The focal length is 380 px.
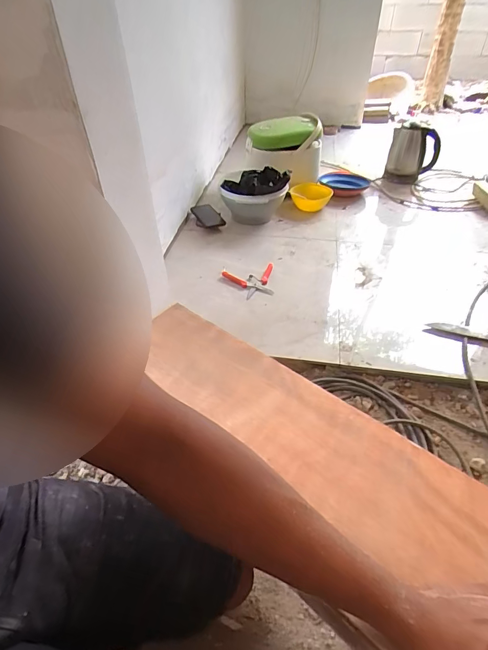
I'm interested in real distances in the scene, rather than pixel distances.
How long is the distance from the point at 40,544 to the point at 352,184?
161.4cm

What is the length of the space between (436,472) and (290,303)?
27.20 inches

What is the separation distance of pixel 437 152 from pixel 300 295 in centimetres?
116.6

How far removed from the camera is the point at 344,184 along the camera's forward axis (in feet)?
5.33

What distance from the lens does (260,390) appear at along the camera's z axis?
0.53m

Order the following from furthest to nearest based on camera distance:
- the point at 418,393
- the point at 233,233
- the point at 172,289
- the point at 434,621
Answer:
the point at 233,233 → the point at 172,289 → the point at 418,393 → the point at 434,621

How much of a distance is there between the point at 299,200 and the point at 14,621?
1524 mm

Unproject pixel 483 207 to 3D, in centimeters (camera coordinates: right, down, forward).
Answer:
(96.6, -47.5, 153.8)

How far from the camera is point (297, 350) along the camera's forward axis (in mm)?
932

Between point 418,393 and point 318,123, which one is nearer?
point 418,393

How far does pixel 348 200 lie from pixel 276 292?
0.76 meters

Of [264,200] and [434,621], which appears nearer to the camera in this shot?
[434,621]

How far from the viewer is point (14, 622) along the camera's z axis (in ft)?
1.15

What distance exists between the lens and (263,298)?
1.09 m

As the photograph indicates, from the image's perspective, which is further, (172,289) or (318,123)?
(318,123)

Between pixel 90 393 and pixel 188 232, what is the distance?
1.20m

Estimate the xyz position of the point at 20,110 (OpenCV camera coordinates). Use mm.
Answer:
(-279, -268, 476)

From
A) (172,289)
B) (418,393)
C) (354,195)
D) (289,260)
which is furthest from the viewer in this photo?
(354,195)

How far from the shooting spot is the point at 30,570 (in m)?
0.39

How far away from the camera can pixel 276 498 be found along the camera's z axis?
292mm

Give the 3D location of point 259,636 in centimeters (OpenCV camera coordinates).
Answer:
(2.3, 45.7, 55.8)

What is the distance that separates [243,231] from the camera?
1.47 meters

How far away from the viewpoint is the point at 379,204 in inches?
63.99
